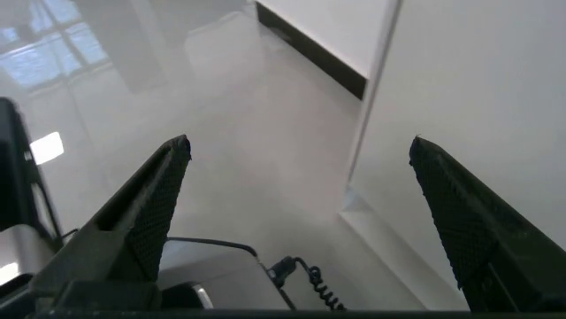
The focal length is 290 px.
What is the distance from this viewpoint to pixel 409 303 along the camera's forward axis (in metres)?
0.497

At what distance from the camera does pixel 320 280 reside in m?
0.528

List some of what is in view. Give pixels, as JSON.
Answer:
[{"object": "white panel", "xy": [478, 105]}]

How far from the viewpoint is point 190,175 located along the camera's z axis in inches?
27.40

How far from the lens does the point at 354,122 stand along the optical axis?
0.757m

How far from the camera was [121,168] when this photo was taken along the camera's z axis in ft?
2.392
